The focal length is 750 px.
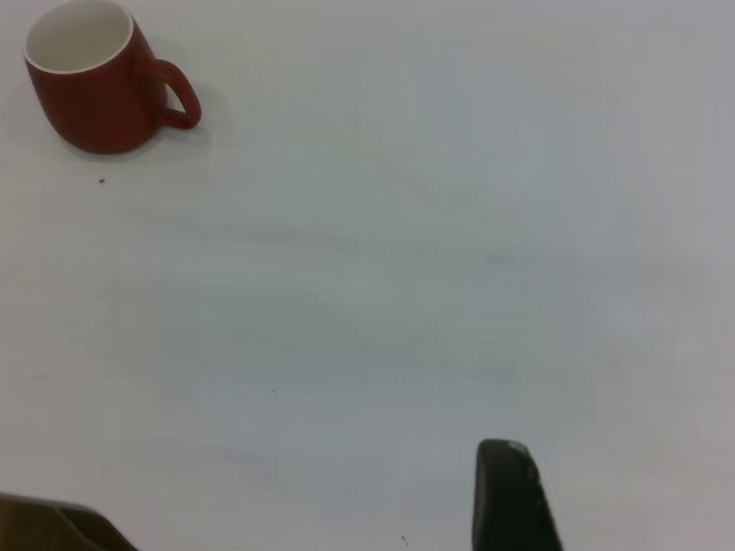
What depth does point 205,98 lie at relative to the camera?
0.633m

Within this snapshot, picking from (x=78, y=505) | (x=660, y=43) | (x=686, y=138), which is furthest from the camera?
(x=660, y=43)

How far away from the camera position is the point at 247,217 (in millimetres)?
571

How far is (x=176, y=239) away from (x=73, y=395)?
13.4cm

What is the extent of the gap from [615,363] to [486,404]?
0.299 feet

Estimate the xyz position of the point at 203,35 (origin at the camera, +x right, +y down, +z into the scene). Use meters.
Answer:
(-0.144, -0.212, 0.670)

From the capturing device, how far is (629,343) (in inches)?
20.18

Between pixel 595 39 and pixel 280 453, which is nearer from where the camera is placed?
pixel 280 453

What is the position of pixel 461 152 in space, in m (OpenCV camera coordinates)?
(0.074, -0.097, 0.598)

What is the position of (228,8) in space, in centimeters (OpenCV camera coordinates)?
(-12.5, -24.2, 68.7)

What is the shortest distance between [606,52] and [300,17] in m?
0.266

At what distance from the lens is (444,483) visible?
46.7 centimetres

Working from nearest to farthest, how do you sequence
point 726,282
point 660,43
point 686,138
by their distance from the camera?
point 726,282
point 686,138
point 660,43

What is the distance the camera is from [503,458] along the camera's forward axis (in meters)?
0.115

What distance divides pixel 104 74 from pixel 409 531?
36.6 centimetres

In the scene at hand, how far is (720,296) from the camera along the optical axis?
529 millimetres

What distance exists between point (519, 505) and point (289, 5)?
65.3 centimetres

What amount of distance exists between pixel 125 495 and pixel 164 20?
42.5cm

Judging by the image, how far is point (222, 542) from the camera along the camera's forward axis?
1.481 ft

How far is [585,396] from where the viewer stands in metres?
0.494

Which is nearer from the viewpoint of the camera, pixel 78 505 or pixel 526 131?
pixel 78 505

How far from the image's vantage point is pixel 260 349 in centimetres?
51.5

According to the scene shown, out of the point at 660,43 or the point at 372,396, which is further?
the point at 660,43
